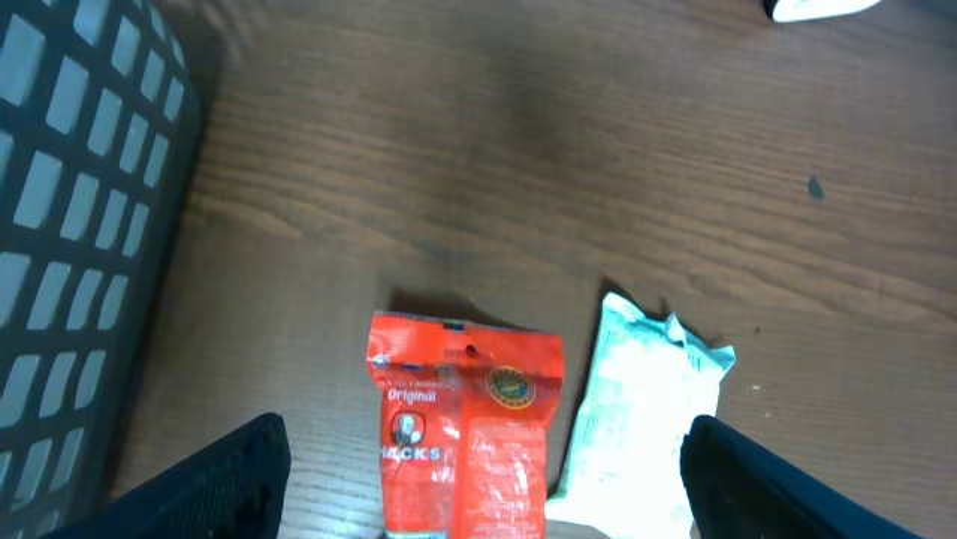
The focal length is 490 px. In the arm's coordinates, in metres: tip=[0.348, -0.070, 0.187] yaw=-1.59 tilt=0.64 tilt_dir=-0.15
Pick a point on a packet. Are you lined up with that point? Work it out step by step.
Packet: pixel (467, 376)
Where the gripper would land, going straight down: (448, 389)
Gap right in the image ≈ 0.010 m
Gap up in the image ≈ 0.006 m
Image right, in the arm's axes = (cos(yaw), sin(yaw)) = (cos(-1.59), sin(-1.59)) = (-0.019, -1.000)
Image up, in the arm's axes = (-sin(yaw), cos(yaw)) = (1.000, -0.019)
Move = gap right × image right + gap up × image up = 0.010 × (-0.019, -1.000) + 0.006 × (1.000, -0.019) = (0.006, -0.010) m
New position = tip + move = (0.348, -0.070) + (0.006, -0.010) = (0.354, -0.080) m
Distance to move = √(0.006² + (-0.010)²) = 0.012 m
Lined up (within 0.02 m)? 0.012 < 0.02, so yes
